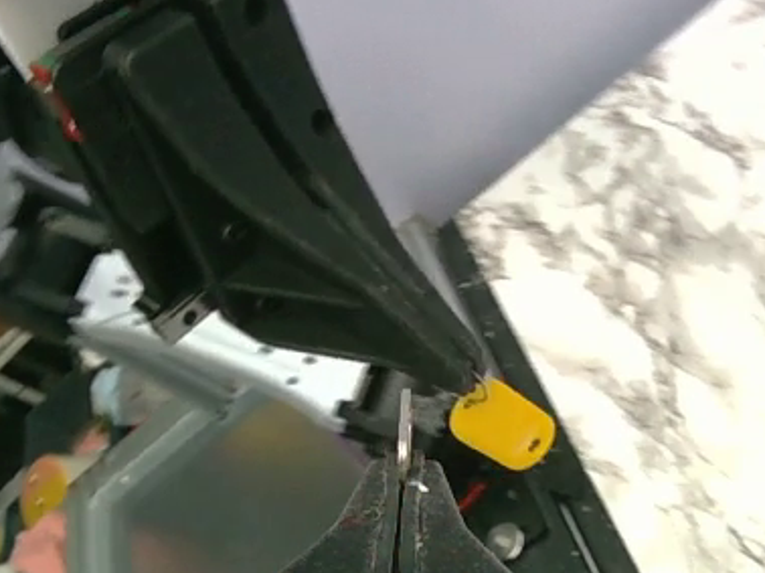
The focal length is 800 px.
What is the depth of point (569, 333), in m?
0.65
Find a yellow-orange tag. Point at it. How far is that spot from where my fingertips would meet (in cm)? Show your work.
Where the fingertips would meet: at (408, 478), depth ~ 14.9 cm
Yellow-orange tag: at (496, 420), depth ~ 23.8 cm
Ahead = object depth - fingertip depth = 23.8 - 14.9 = 8.9 cm
Right of the fingertips ~ 2.3 cm
Down from the fingertips ~ -0.6 cm
Distance = sqrt(ahead**2 + right**2 + down**2) = sqrt(8.9**2 + 2.3**2 + (-0.6)**2) = 9.2 cm
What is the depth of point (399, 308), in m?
0.22
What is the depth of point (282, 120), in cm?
20.7
